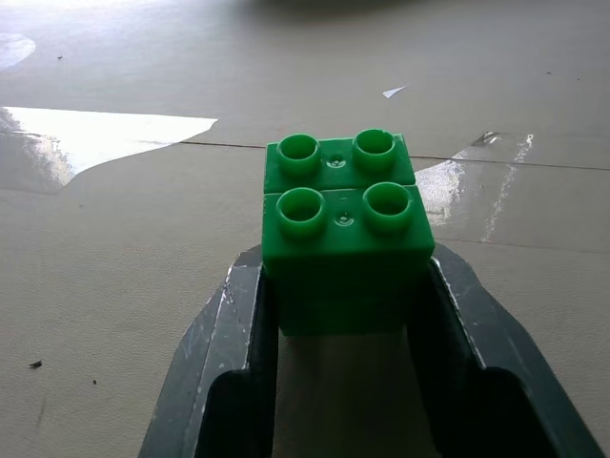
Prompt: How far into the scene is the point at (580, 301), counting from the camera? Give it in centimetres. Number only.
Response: 10.2

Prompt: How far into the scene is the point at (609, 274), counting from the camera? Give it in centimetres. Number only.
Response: 10.7

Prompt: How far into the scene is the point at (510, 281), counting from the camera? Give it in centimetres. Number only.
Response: 10.7

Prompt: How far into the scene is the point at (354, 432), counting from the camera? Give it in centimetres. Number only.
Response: 8.2

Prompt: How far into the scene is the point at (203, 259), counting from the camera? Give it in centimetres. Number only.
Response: 12.4

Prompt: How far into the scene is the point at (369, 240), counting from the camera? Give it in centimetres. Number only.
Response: 7.3

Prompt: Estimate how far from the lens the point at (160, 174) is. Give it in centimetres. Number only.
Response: 16.3

